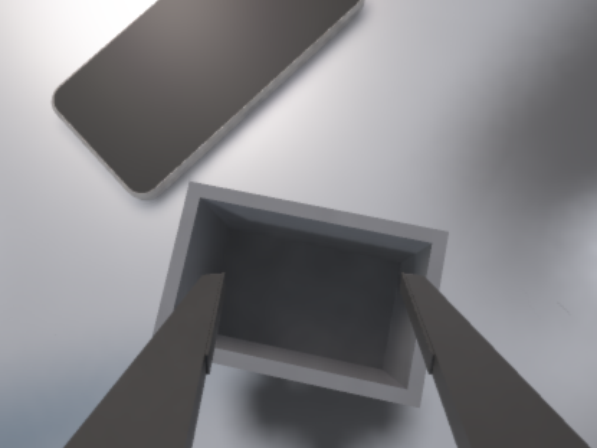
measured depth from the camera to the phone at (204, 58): 276 millimetres
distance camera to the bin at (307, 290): 262 millimetres
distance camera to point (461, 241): 266 millimetres
